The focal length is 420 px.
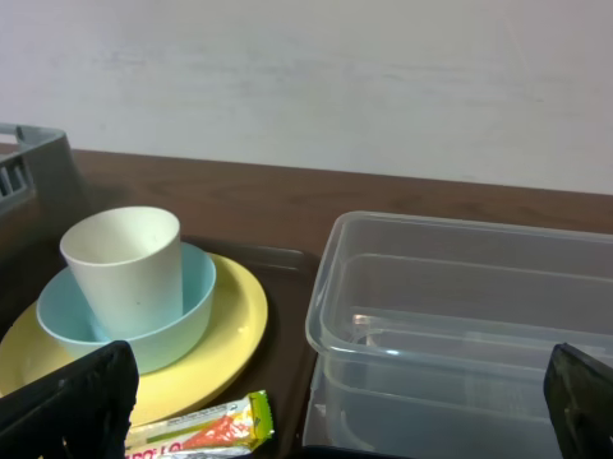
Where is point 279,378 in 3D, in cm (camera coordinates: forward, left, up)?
(29.5, 1.9, -10.5)

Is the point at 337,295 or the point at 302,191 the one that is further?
the point at 302,191

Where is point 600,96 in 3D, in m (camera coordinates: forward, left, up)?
(0.486, -0.367, 0.166)

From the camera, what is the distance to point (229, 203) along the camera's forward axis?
1.747ft

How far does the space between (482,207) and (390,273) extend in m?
0.267

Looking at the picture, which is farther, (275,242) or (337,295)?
(275,242)

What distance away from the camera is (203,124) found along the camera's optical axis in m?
0.625

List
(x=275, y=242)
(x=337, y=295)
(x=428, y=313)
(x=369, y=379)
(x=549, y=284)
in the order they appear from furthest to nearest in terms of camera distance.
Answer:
1. (x=275, y=242)
2. (x=428, y=313)
3. (x=549, y=284)
4. (x=337, y=295)
5. (x=369, y=379)

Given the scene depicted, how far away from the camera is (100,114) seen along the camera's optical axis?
2.149 feet

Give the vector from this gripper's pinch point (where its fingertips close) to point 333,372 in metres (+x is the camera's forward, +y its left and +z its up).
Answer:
(0.106, -0.007, -0.035)

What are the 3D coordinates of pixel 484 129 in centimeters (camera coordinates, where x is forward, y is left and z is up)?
(53.8, -23.9, 13.4)

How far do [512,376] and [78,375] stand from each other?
16.6cm

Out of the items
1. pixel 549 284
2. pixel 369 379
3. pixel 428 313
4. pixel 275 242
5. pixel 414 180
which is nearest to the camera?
pixel 369 379

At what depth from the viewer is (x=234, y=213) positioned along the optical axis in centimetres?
50.8

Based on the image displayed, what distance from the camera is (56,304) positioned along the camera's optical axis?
298mm

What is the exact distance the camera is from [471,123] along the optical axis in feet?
1.765

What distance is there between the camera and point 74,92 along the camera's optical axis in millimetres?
646

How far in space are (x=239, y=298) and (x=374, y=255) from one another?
12.3cm

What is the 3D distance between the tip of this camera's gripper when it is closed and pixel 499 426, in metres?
0.146

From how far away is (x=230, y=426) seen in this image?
0.811 feet

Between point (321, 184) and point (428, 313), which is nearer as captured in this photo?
point (428, 313)

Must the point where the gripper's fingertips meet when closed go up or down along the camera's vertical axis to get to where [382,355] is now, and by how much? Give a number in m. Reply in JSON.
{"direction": "down", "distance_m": 0.022}

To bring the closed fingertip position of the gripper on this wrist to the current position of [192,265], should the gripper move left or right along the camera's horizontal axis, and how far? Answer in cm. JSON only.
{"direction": "left", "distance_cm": 9.7}

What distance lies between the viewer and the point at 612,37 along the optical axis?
0.455 meters

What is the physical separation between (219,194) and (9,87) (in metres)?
0.401

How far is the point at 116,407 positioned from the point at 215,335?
0.243 m

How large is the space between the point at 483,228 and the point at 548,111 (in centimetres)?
33.5
